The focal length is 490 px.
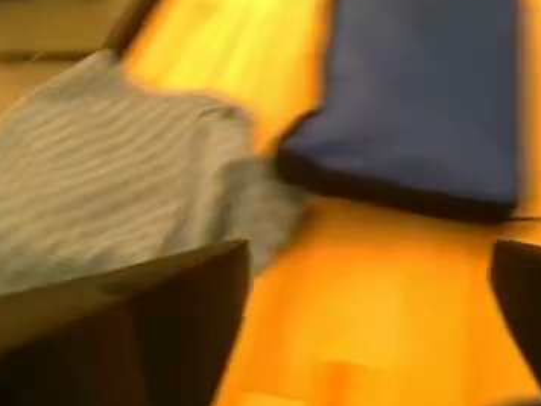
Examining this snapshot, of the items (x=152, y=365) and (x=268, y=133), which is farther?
(x=268, y=133)

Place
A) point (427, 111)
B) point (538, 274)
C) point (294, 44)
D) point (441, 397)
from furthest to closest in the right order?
point (294, 44), point (427, 111), point (441, 397), point (538, 274)

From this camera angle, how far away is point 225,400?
320mm

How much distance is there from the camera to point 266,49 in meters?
0.514

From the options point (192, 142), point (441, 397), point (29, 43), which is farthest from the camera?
point (29, 43)

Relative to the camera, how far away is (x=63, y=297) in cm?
7.2

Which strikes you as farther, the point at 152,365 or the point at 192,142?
the point at 192,142

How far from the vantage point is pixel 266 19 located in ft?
1.789

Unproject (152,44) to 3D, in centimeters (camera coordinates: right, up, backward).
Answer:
(-13.6, 18.5, -58.6)

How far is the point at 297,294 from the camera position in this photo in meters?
0.345

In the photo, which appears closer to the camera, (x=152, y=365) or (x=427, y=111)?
(x=152, y=365)

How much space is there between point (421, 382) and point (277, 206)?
15.5 cm

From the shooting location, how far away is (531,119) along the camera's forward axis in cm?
36.0

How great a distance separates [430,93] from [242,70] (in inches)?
9.30

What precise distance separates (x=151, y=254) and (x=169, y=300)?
28.1cm

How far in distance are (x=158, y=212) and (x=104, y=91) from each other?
183mm

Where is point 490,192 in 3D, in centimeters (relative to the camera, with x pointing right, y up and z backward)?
(13.9, 0.7, -29.7)

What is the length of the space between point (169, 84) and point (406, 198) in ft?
1.031

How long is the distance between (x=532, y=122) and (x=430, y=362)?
8.03 inches

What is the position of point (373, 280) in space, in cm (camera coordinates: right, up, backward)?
(7.0, -5.3, -33.2)

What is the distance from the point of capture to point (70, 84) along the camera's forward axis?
49.0cm

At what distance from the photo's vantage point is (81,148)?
0.435 metres

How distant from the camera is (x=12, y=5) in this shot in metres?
2.768
